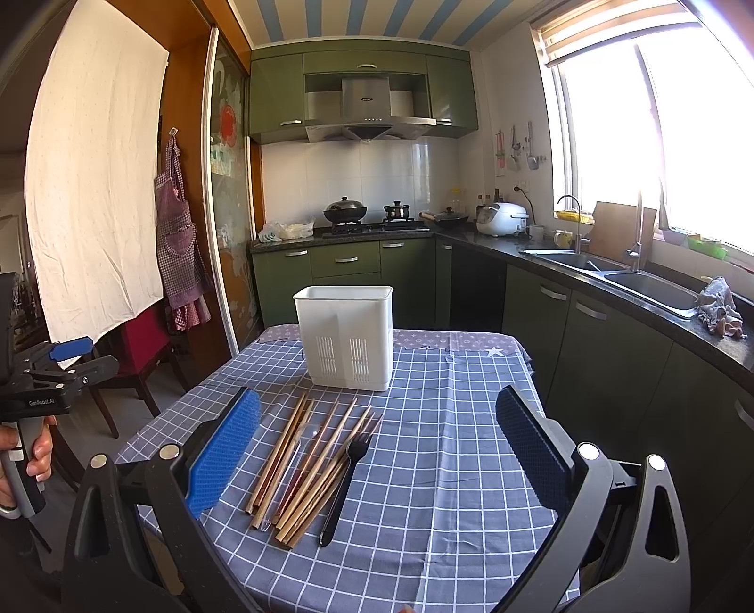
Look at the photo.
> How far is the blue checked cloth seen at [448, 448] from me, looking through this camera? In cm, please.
Along the camera's viewing axis, the blue checked cloth seen at [448, 448] is 32.8 cm out.
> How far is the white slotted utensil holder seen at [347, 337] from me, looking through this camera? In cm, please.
Along the camera's viewing axis, the white slotted utensil holder seen at [347, 337] is 42.7 cm out.
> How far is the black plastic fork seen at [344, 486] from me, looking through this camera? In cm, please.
Along the camera's viewing axis, the black plastic fork seen at [344, 486] is 28.2 cm out.
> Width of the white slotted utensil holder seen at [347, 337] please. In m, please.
The true width of the white slotted utensil holder seen at [347, 337] is 0.144 m.
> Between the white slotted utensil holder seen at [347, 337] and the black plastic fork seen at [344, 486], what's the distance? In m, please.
As the crow flies, the white slotted utensil holder seen at [347, 337] to the black plastic fork seen at [344, 486] is 0.214 m.
